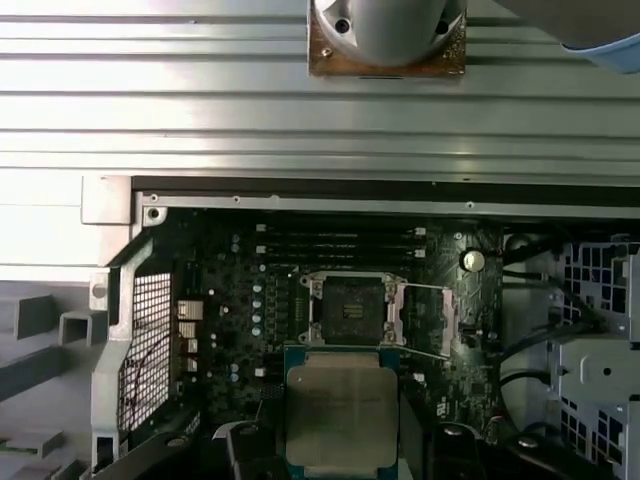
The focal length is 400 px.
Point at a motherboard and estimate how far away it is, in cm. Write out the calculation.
Pixel: (278, 280)
Opposite edges: (176, 316), (499, 324)
Apparent size = √((499 − 176)² + (324 − 316)²) = 323 px
Real size ≈ 30.2 cm
Depth = focal length × real size ÷ apparent size = 400 × 30.2 ÷ 323 = 37.4 cm
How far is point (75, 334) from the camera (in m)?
0.377
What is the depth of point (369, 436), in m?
0.150
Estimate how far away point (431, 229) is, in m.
0.379
